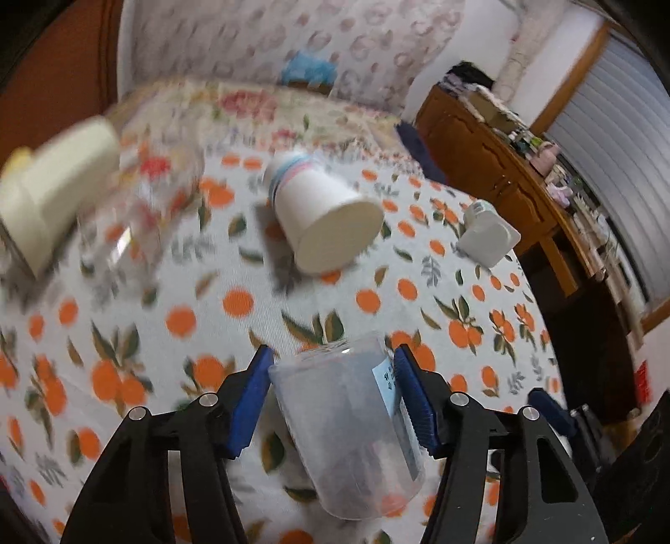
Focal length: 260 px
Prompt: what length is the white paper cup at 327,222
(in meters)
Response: 0.087 metres

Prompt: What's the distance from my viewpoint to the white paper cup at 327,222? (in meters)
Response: 0.148 metres

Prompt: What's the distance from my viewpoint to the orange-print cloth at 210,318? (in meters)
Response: 0.152 metres

